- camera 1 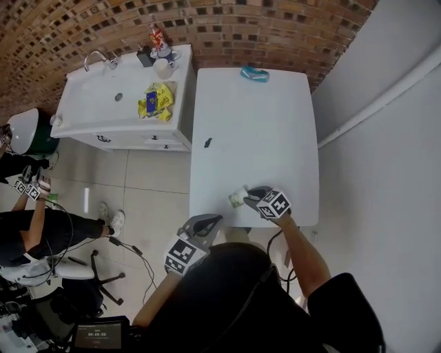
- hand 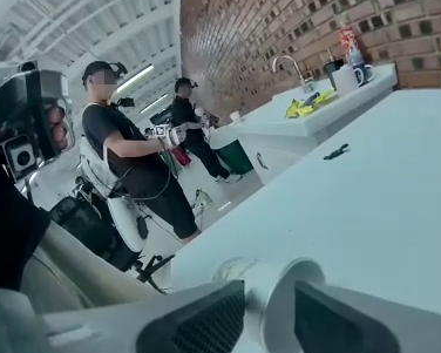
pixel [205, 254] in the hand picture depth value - 28.5 cm
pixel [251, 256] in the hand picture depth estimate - 22.1 cm
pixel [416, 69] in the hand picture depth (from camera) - 32.5 cm
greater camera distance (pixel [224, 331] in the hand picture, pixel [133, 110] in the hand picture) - pixel [133, 110] in the hand picture
